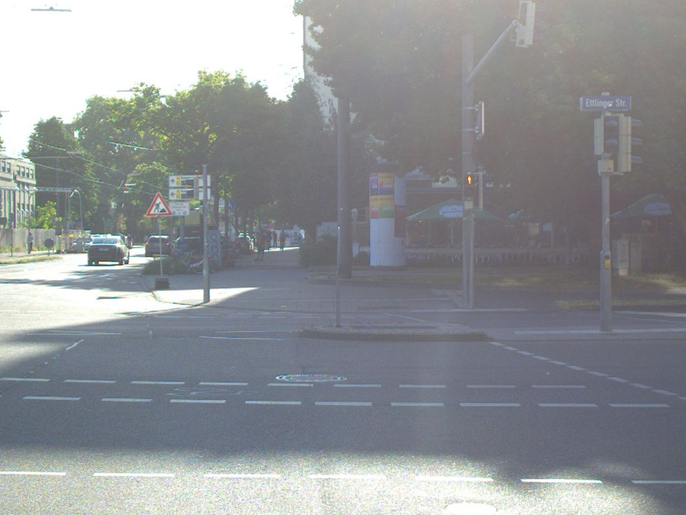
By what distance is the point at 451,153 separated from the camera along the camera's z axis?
45.6m

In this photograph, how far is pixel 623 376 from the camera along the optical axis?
19.4 m

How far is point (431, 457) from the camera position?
12.7 m

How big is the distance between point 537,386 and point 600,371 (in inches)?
75.9

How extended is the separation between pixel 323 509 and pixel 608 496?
2003mm

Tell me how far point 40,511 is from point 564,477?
374cm

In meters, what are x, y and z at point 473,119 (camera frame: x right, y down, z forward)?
(3.37, -3.54, 45.26)

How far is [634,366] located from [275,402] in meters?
5.81

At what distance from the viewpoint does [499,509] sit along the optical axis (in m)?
10.4

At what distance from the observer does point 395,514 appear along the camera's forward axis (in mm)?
9979

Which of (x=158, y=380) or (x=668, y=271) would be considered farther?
(x=668, y=271)

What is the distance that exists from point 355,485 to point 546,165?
36.5 meters

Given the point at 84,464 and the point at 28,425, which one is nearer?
the point at 84,464

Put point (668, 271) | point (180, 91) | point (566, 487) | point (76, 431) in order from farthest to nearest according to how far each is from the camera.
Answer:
point (180, 91)
point (668, 271)
point (76, 431)
point (566, 487)

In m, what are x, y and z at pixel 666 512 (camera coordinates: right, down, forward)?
(1.92, 1.51, 10.38)

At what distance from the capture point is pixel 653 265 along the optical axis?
4980cm

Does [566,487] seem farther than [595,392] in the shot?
No

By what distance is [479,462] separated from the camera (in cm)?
1242

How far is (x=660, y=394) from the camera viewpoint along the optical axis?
698 inches

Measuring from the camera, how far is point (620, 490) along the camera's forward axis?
441 inches

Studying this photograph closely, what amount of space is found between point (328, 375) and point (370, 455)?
672 cm

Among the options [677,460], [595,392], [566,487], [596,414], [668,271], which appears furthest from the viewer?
[668,271]

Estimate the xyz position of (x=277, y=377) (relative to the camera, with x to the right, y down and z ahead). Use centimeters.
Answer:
(-72, 131, 1914)
